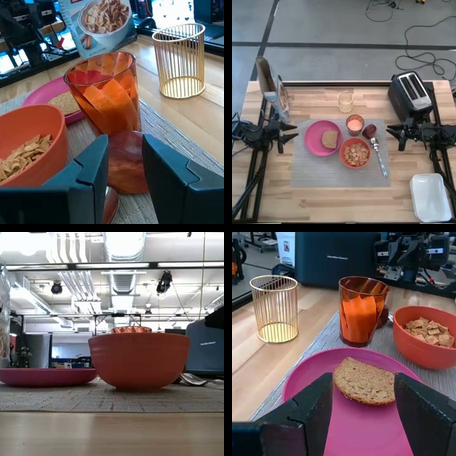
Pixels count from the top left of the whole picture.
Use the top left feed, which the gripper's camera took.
The fingertips would draw level with the fruit at (123, 158) after a forward move of 7.2 cm.
Looking through the wrist camera, the vertical separation between the gripper's forward line and the fruit at (123, 158) is 5.4 cm down.
